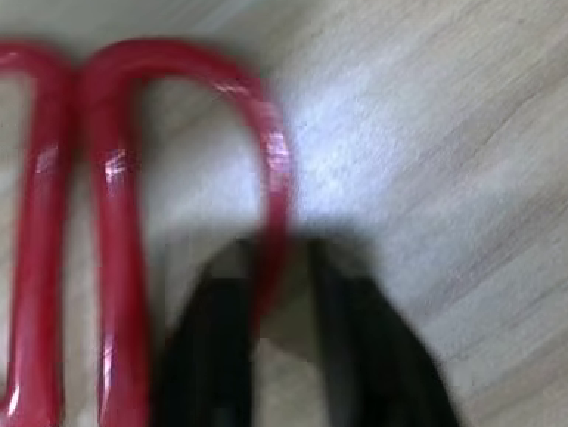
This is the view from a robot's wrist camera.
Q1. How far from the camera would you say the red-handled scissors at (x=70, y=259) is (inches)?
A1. Approx. 5.0 inches.

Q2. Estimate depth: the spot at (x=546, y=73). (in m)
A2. Approx. 0.137 metres.

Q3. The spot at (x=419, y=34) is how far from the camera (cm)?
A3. Approx. 13.3 centimetres.

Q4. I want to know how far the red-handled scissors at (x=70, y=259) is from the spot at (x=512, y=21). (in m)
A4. Approx. 0.112 metres.

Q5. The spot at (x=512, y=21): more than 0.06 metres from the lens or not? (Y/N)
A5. Y.

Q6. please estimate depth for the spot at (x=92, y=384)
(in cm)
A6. Approx. 12.8 centimetres.

